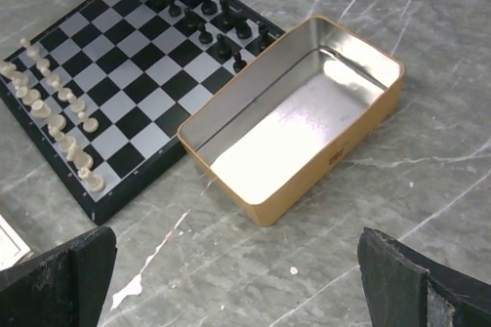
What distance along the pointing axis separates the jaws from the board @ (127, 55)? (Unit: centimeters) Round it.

35

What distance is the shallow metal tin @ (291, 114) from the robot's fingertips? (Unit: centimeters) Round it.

30

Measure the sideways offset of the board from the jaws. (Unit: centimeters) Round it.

14 left

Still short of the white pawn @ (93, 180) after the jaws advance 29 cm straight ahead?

no

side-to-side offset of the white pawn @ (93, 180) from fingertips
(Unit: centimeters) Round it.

15 left

